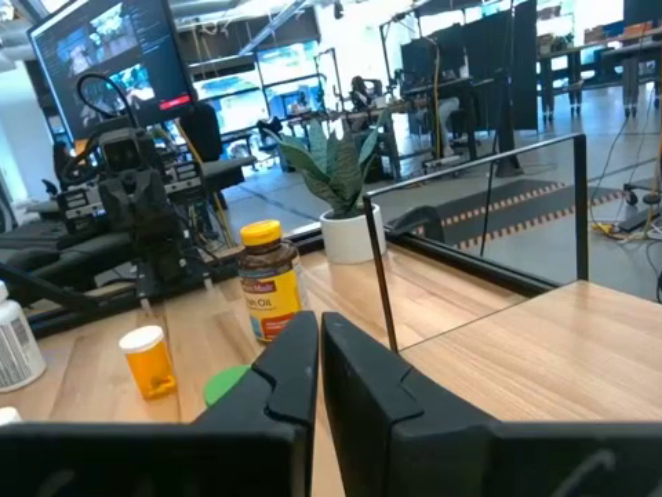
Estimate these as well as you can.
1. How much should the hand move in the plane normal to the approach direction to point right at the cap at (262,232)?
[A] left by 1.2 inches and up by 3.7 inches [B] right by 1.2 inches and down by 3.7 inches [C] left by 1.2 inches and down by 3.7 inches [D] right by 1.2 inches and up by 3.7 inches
[C]
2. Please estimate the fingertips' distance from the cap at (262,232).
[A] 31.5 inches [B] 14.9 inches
[B]
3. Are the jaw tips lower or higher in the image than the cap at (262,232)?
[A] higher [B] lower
[B]
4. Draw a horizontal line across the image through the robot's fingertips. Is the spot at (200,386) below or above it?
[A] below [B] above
[A]
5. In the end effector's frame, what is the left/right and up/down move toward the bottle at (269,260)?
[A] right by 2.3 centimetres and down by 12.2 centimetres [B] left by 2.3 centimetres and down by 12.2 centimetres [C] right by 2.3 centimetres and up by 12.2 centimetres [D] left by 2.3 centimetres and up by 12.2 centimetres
[B]
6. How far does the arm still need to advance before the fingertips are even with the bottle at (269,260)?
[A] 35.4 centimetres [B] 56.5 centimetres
[A]
